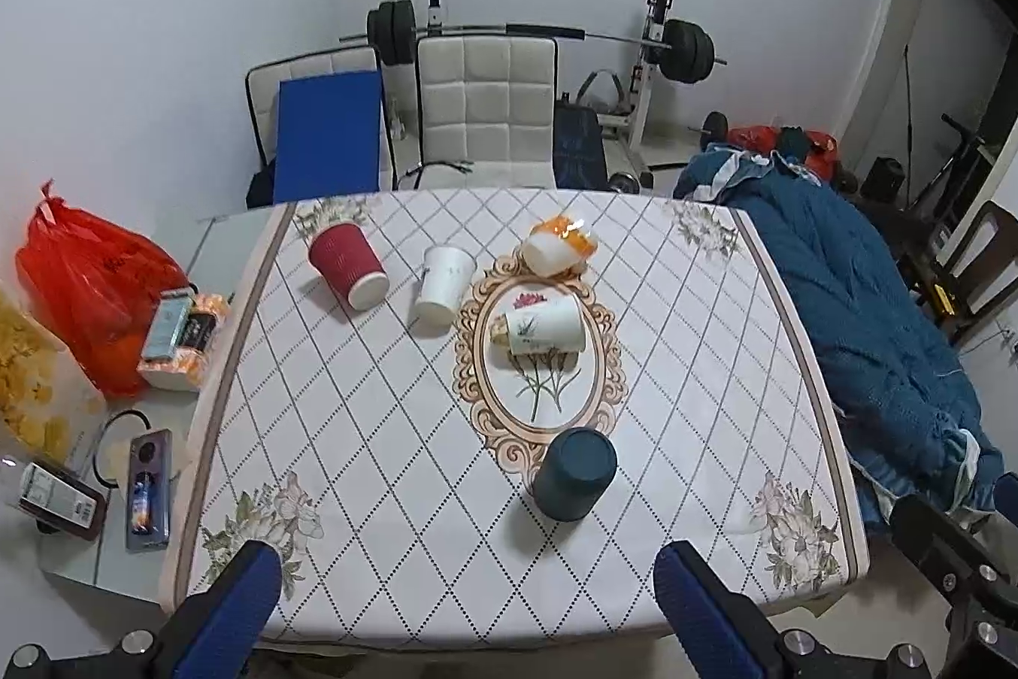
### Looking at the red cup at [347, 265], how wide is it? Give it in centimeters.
Around 7.5 centimeters, I'd say.

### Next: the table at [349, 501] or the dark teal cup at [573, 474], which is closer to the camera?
The dark teal cup.

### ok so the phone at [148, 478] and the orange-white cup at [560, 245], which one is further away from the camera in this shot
My answer is the orange-white cup.

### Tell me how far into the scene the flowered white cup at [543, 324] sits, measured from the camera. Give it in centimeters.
52.2 centimeters from the camera.

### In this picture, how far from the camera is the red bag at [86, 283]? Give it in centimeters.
The red bag at [86, 283] sits about 45.9 centimeters away.

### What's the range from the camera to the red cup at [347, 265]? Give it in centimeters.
56.8 centimeters from the camera.

